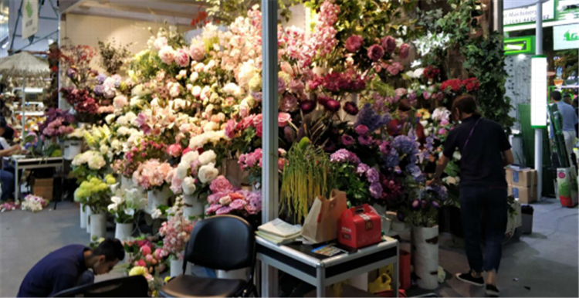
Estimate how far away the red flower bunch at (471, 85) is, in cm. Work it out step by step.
Edge pixels: (463, 86), (479, 82)
Physical size ≈ 16.4 cm
Size in the image = √((479 - 463)² + (86 - 82)²) = 16 px
Focal length ≈ 470 px
Depth = focal length · physical size / size in the image = 470 · 16.4 / 16 = 481.7 cm
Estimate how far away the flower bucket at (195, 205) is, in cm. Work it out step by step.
Edge pixels: (190, 195), (190, 218)
Physical size ≈ 15.9 cm
Size in the image = 218 - 195 = 23 px
Depth = focal length · physical size / size in the image = 470 · 15.9 / 23 = 324.9 cm
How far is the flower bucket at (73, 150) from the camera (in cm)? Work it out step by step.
Edge pixels: (71, 139), (71, 160)
Physical size ≈ 22.1 cm
Size in the image = 160 - 139 = 21 px
Depth = focal length · physical size / size in the image = 470 · 22.1 / 21 = 494.6 cm
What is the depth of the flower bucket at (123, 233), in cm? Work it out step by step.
Edge pixels: (123, 223), (123, 241)
Physical size ≈ 15.4 cm
Size in the image = 241 - 223 = 18 px
Depth = focal length · physical size / size in the image = 470 · 15.4 / 18 = 402.1 cm
